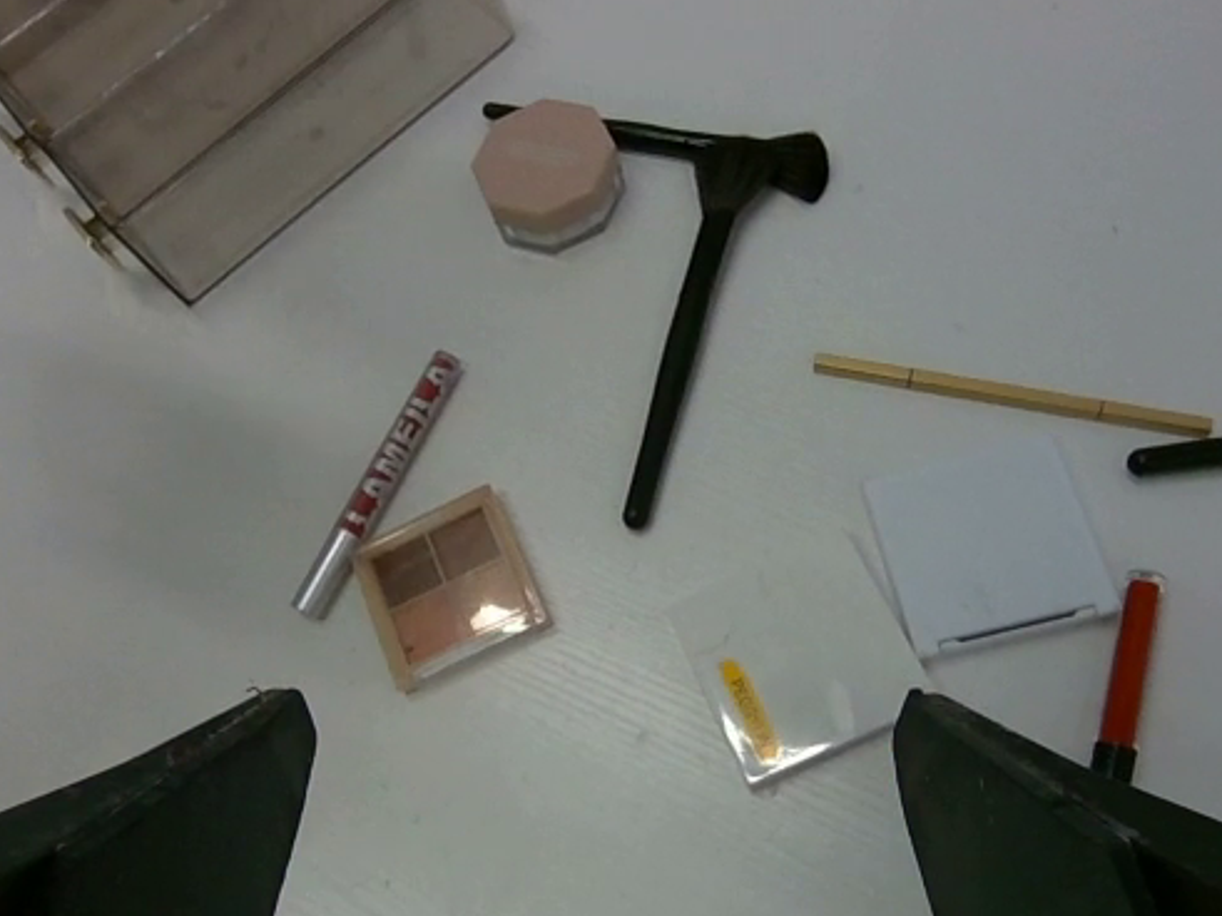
[request] How wide is the pink compact at column 543, row 177, for grasping purposes in mm? Answer in JSON.
[reply] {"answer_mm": 64}
[request] The square pink-brown palette at column 451, row 586 less wide than 100 millimeters? Answer in JSON.
[reply] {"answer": true}
[request] Which is the more faraway one, the red pencil at column 1126, row 675 or the long black brush at column 685, row 354? Answer in JSON.
[reply] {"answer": "long black brush"}
[request] How far is the tan stick at column 1009, row 394 from me, looking through this camera in mm? Answer in JSON.
[reply] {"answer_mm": 388}
[request] Depth to the lip gloss tube at column 384, row 479, please. In mm, please. Answer in JSON.
[reply] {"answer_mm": 426}
